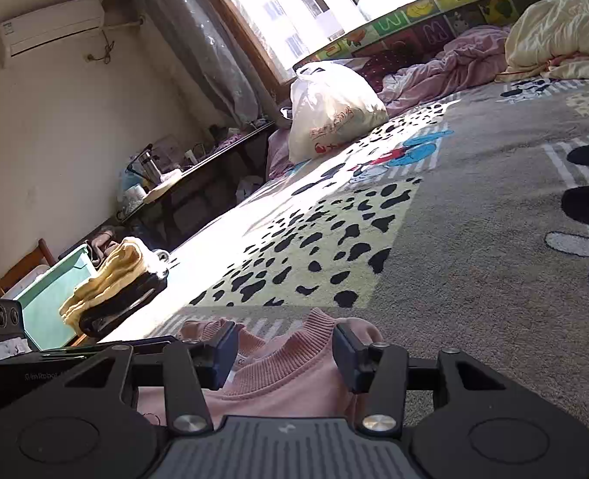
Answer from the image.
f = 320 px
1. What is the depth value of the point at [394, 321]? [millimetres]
213
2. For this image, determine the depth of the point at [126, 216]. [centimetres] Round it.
156
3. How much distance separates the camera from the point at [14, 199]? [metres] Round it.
1.30
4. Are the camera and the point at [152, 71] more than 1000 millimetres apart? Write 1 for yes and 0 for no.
1
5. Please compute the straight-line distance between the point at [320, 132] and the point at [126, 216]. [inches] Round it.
45
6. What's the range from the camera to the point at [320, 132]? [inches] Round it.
41
